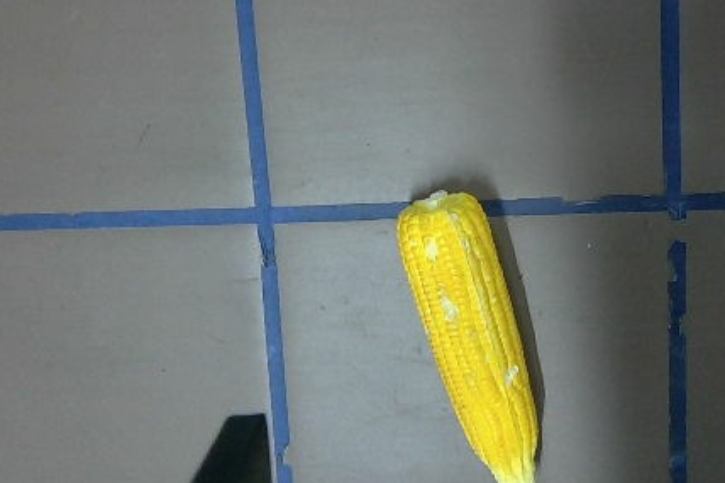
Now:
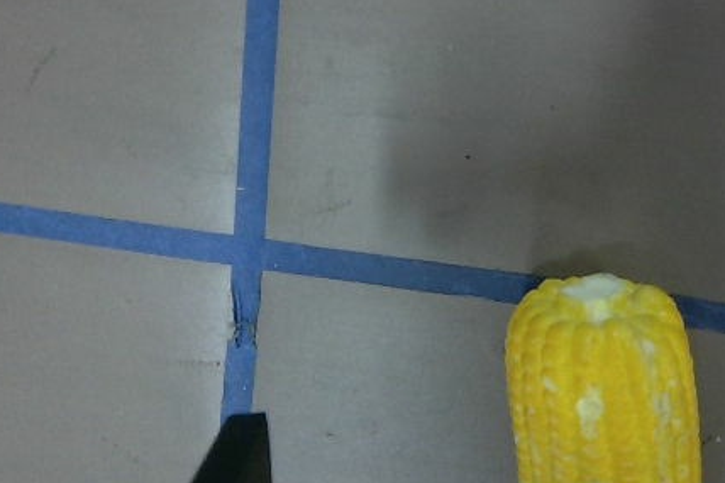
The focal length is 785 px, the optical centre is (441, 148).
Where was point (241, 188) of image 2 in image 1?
[255, 181]
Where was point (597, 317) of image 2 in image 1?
[430, 208]
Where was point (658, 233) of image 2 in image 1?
[472, 168]
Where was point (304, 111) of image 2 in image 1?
[281, 135]
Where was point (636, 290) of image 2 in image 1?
[455, 195]
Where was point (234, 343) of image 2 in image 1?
[264, 266]
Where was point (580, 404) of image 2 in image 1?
[427, 249]
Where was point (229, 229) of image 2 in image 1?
[252, 204]
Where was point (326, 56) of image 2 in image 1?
[287, 105]
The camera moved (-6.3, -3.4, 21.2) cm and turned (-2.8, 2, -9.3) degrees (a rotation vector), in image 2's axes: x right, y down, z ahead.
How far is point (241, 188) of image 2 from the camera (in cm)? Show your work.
Match in image 1: (255, 181)
Lens distortion: small
With the camera's turn undone = (255, 181) rotated by (2.8, -2, 9.3) degrees = (226, 110)
Shift in y = 110 − 188 = -78 px
Pixels from centre = 110 − 148 = -38 px
Depth = (focal length × move down − pixels from centre × move ahead) / shift = (785 × (-3.4) − (-38) × 21.2) / (-78) = (-2669 − (-805.6)) / (-78) = -1863.4 / (-78) = 23.9 cm
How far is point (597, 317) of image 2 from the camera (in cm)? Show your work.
Match in image 1: (430, 208)
Lens distortion: small
With the camera's turn undone = (430, 208) rotated by (2.8, -2, 9.3) degrees = (396, 165)
Shift in x = 396 − 597 = -201 px
Pixels from centre = 396 − 441 = -45 px
Depth = (focal length × move right − pixels from centre × move ahead) / shift = (785 × (-6.3) − (-45) × 21.2) / (-201) = (-4945.5 − (-954)) / (-201) = -3991.5 / (-201) = 19.9 cm
